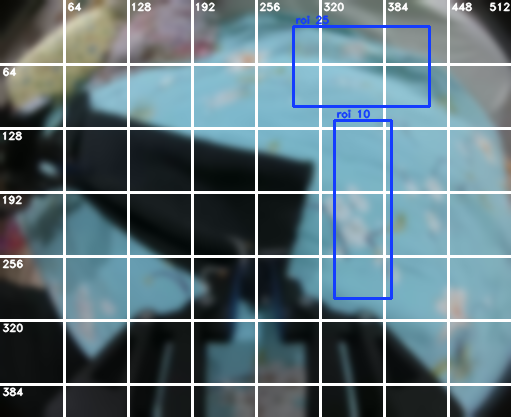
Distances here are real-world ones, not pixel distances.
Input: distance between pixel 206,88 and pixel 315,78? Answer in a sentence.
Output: distance from pixel 206,88 to pixel 315,78 is roughly 7.5 inches
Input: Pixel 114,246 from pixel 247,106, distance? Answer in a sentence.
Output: Pixel 114,246 and pixel 247,106 are 9.6 inches apart.
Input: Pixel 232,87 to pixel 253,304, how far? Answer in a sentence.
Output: In the real scene, pixel 232,87 and pixel 253,304 are separated by 12.5 inches, point to point.
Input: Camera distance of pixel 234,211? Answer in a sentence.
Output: The camera sees pixel 234,211 at a depth of 6.0 inches.
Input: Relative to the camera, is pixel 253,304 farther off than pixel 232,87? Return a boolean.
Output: false
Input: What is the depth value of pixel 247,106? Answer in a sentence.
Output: The scene depth at pixel 247,106 is 9.8 inches.
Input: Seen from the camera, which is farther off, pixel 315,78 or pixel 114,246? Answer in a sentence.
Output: Out of pixel 315,78 and pixel 114,246, the one further from the camera is pixel 315,78.
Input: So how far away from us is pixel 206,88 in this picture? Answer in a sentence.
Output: Pixel 206,88 has a depth from the camera of 11.6 inches.
